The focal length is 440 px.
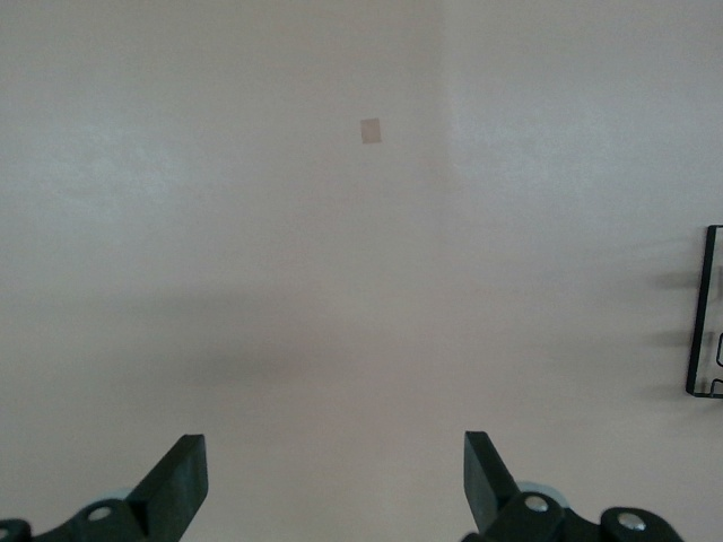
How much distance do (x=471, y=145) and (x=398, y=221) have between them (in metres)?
0.132

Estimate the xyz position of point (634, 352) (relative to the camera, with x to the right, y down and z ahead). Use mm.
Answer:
(358, 102, 578)

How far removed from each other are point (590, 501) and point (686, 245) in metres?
0.373

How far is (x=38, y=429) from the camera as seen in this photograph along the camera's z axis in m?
0.618

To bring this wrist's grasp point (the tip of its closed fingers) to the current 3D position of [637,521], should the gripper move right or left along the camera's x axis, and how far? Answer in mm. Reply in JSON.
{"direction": "right", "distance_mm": 69}

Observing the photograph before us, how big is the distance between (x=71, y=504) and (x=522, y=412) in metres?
0.660

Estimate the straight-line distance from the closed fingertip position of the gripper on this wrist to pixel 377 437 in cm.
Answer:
47.0

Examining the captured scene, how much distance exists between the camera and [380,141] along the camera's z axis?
21.65 inches

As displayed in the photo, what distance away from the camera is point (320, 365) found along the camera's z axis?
1.945 ft

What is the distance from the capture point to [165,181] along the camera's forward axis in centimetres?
56.5

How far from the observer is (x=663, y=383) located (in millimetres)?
582

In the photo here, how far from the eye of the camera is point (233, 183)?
563mm

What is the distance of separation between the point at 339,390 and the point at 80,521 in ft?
1.662

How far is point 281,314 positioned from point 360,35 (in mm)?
365

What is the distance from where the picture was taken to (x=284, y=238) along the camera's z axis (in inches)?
22.46

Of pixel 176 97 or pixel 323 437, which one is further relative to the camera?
pixel 323 437

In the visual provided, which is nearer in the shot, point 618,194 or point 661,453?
point 618,194

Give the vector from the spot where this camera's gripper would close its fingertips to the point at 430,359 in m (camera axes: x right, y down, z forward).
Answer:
(0.099, 0.050, 0.423)

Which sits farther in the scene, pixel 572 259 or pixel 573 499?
pixel 573 499

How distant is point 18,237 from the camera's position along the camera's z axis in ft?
1.903

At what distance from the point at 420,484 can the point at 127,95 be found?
0.650 metres

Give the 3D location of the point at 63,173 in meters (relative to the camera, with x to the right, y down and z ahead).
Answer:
(-0.394, -0.134, 0.567)

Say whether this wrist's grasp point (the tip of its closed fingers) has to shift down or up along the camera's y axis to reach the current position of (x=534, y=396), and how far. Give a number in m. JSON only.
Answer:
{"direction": "down", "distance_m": 0.102}

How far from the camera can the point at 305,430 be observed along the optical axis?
60.7 cm

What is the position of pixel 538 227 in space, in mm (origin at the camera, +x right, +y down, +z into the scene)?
(222, -62, 559)
